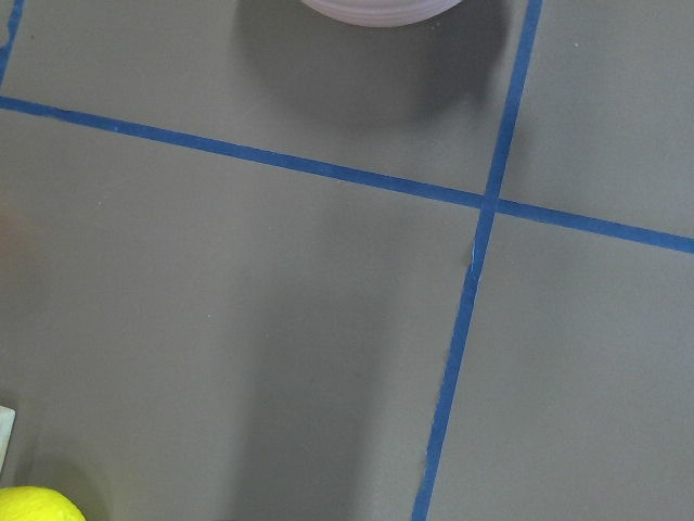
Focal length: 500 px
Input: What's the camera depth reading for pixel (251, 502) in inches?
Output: 14.1
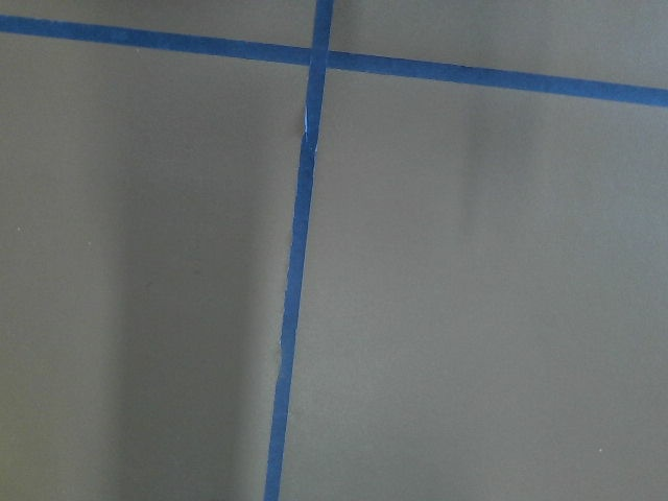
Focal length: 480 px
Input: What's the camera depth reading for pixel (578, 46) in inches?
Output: 11.4
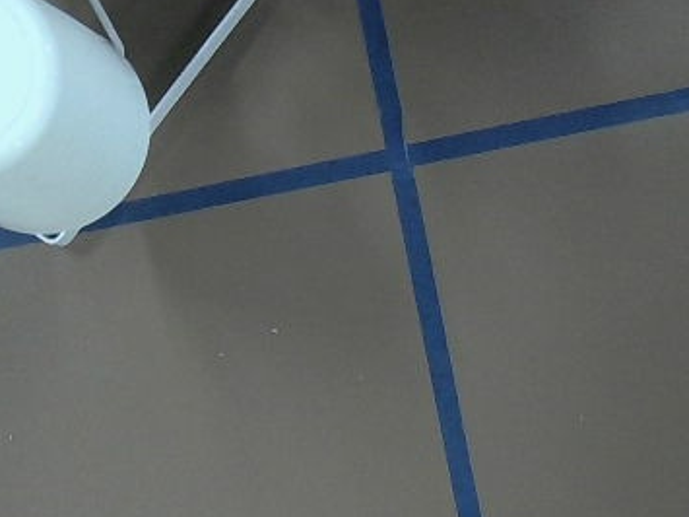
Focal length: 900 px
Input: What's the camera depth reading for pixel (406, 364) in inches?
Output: 15.5
